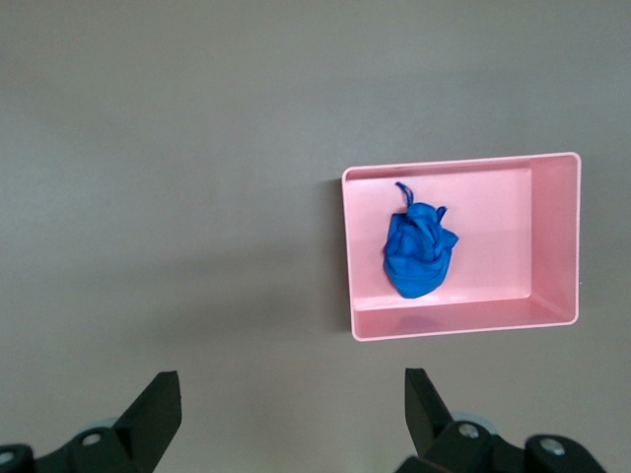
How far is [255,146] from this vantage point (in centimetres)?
59.2

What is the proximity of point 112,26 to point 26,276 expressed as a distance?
420mm

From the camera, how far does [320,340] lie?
635mm

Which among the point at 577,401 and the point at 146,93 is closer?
the point at 146,93

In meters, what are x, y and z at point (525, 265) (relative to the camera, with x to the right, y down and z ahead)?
(0.339, 0.045, 0.618)

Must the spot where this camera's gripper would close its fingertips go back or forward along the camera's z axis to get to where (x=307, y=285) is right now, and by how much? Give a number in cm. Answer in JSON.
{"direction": "forward", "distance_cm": 45.8}

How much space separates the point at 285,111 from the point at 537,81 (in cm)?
39.1

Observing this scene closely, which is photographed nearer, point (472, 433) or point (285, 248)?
point (472, 433)

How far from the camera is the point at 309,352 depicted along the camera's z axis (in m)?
0.637

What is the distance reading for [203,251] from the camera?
61.3cm

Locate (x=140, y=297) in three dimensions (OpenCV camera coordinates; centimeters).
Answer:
(-29.1, 9.7, 62.3)

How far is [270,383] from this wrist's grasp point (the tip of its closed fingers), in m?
0.520

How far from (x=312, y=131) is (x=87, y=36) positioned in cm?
36.6

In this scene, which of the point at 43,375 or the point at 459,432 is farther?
the point at 43,375

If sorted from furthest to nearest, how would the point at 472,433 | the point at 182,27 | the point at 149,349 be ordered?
the point at 149,349
the point at 182,27
the point at 472,433

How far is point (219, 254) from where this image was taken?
2.014 ft

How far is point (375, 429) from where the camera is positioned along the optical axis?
0.657 meters

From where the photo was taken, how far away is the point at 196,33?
1.865 ft

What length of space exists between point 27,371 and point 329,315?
0.520 m

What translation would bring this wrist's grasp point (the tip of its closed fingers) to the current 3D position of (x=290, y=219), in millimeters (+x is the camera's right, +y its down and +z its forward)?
(-33, -90, 444)

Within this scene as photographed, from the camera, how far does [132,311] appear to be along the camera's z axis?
2.053 ft

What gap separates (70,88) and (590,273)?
87.7cm

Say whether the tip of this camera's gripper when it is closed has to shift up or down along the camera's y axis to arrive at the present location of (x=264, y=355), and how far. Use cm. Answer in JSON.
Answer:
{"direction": "down", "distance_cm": 13.6}

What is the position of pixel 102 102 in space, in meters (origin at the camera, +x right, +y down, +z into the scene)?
(-0.332, -0.208, 0.581)

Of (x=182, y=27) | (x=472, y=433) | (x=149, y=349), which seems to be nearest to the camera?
(x=472, y=433)

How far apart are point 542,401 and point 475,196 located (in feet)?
1.241

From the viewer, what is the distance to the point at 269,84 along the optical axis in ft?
1.901
